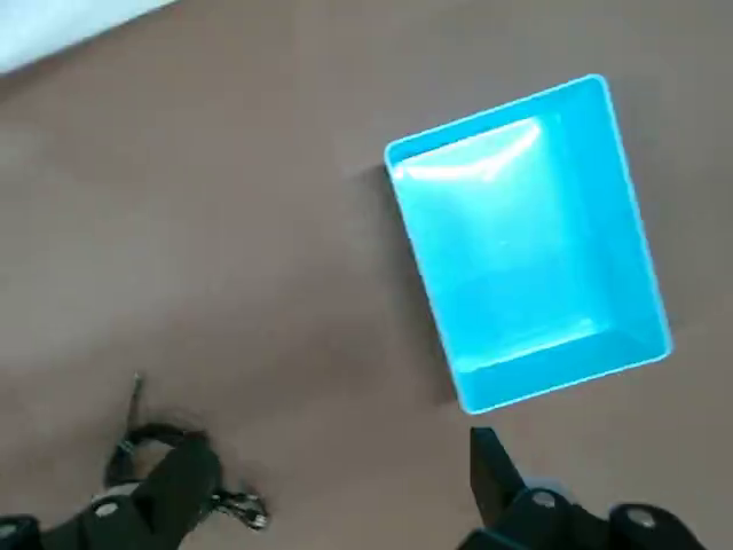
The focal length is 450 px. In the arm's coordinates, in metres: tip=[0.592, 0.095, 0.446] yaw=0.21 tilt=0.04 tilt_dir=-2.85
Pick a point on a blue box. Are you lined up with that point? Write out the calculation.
Blue box: at (550, 383)
Where the gripper would land: (377, 278)
Gap right in the image ≈ 0.205 m
Gap up in the image ≈ -0.116 m
Image right, in the arm's axes = (cos(yaw), sin(yaw)) = (cos(0.21), sin(0.21)) = (0.978, 0.208)
Image up, in the arm's axes = (-sin(yaw), cos(yaw)) = (-0.208, 0.978)
Move = gap right × image right + gap up × image up = 0.205 × (0.978, 0.208) + (-0.116) × (-0.208, 0.978) = (0.225, -0.071) m
Target = tip + move = (0.592, 0.095) + (0.225, -0.071) = (0.817, 0.024) m
Length of the move = √(0.225² + (-0.071)²) = 0.236 m
Lined up (within 0.02 m)? 0.236 ≥ 0.02, so no
